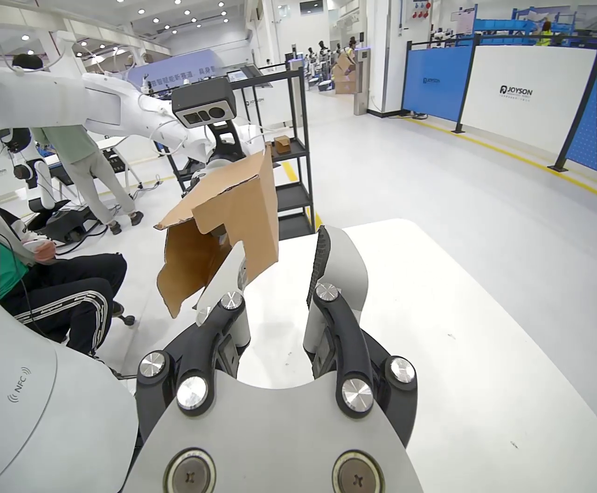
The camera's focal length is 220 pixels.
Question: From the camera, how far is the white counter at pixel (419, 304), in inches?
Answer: 18.1 inches.

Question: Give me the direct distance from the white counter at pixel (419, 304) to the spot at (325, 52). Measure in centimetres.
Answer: 612.9 centimetres.

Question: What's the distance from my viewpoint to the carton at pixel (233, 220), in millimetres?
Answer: 175 millimetres.

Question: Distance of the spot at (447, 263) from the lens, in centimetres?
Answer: 52.0 centimetres.

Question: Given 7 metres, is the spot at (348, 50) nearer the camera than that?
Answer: Yes.

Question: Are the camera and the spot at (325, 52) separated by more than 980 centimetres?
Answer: No.

